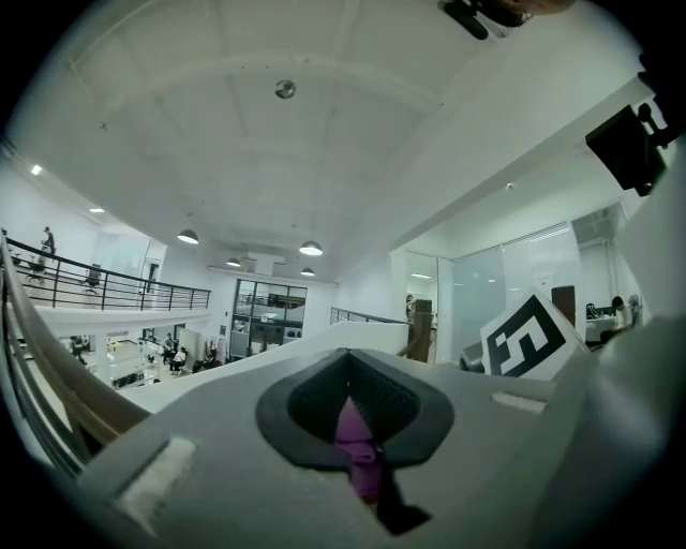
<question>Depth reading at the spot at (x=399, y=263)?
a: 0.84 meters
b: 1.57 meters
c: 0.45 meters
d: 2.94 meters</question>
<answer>d</answer>
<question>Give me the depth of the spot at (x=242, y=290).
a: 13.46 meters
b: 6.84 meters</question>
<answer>b</answer>
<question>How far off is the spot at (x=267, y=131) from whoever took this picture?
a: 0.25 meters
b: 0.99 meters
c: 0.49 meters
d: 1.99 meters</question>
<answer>d</answer>
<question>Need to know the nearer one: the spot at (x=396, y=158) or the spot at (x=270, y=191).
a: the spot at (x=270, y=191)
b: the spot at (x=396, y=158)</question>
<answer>b</answer>
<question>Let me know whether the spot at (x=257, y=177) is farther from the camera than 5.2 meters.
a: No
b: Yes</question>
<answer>a</answer>
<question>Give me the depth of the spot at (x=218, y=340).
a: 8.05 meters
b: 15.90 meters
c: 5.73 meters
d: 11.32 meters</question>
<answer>c</answer>
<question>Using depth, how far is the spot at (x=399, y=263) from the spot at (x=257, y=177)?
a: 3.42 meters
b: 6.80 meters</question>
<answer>a</answer>
